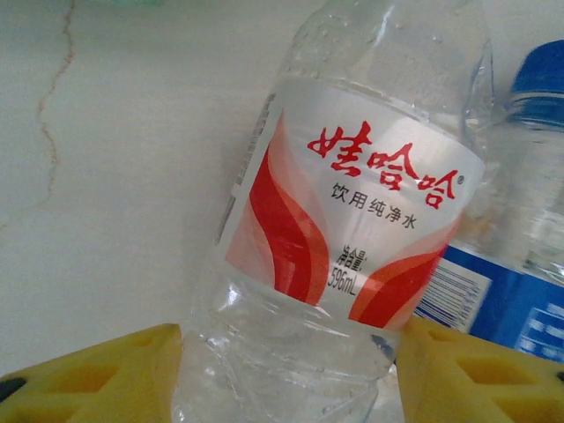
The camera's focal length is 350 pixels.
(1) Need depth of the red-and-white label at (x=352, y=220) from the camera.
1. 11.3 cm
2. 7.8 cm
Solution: 2
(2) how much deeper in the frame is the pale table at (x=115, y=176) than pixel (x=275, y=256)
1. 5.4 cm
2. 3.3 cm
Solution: 1
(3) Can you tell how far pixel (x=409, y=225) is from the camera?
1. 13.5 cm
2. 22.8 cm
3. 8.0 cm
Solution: 3
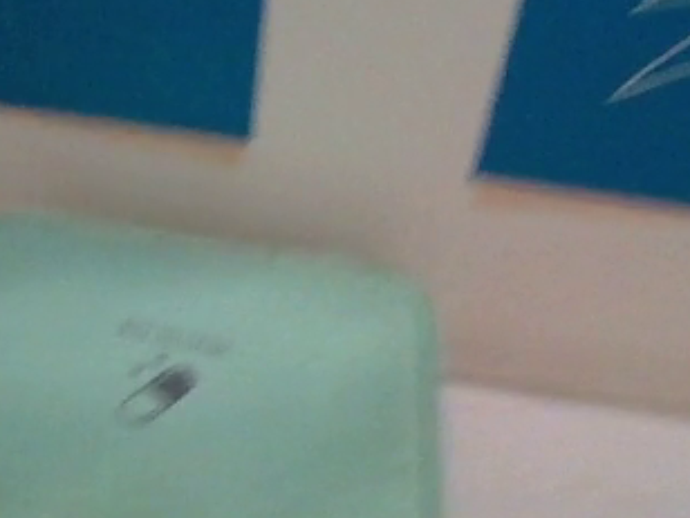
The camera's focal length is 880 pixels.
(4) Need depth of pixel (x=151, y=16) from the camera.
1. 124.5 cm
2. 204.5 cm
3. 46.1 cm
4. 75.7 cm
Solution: 3
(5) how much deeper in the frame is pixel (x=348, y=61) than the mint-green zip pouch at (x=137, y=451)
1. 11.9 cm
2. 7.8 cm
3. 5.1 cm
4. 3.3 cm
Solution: 1
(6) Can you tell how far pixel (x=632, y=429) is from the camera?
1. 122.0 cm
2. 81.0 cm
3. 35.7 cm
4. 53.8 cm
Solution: 4
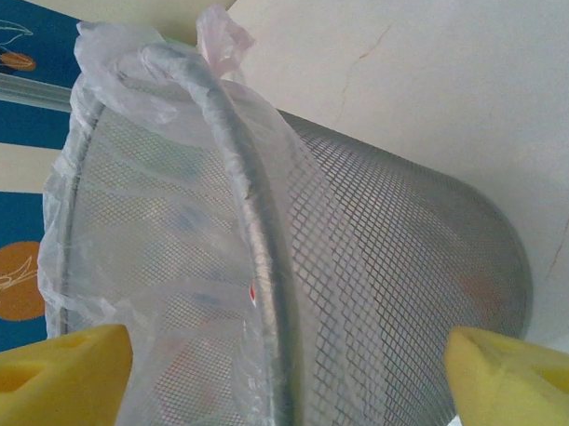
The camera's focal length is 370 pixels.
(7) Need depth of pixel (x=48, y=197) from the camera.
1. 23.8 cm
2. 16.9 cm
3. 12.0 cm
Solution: 1
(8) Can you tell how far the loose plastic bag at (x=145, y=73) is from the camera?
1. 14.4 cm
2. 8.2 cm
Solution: 1
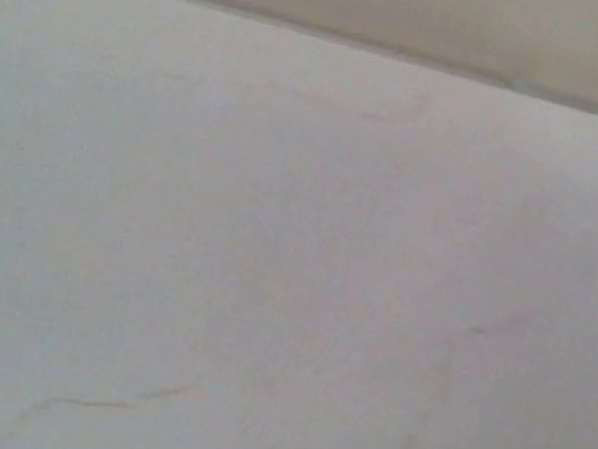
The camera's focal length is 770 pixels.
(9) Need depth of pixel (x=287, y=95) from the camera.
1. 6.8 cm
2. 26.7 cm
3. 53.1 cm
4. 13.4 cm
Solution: 3
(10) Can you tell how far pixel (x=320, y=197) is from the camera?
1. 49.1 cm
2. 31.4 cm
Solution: 1
